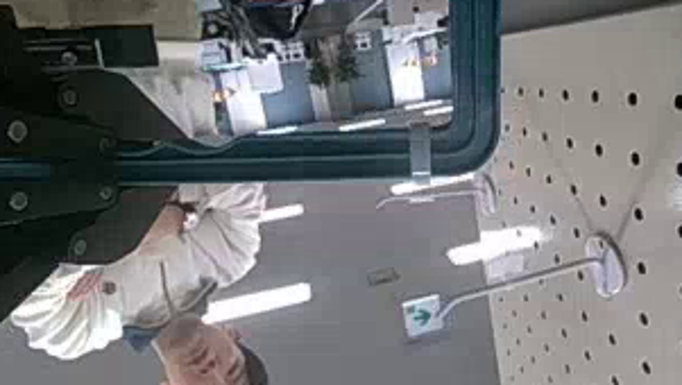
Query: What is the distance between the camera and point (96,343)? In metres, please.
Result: Around 1.037 m.
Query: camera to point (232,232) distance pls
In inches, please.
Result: About 39.7 in from the camera.
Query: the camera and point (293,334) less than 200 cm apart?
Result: nope
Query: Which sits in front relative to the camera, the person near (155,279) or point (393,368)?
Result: Going with the person near (155,279).
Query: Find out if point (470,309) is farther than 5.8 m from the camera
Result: nope
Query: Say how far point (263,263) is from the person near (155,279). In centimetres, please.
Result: That's roughly 242.8 cm.
